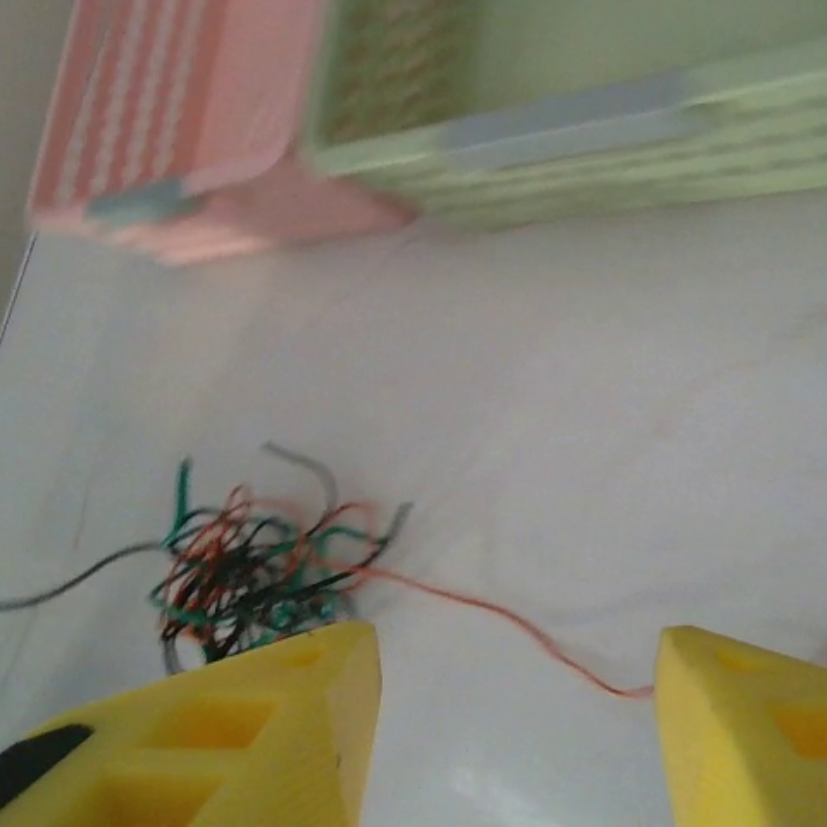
Is the gripper currently to the right of the pale green basket seen at (777, 102), so that it must move left? Yes or no?
Answer: no
how far to the pink basket seen at (169, 162) from the fingertips
Give it in inches. No need to be exact.
Answer: 17 inches
fingertips to the pale green basket seen at (777, 102), forward component along the gripper's pointing direction only? Give it in inches. No need to be exact.
Answer: 5 inches
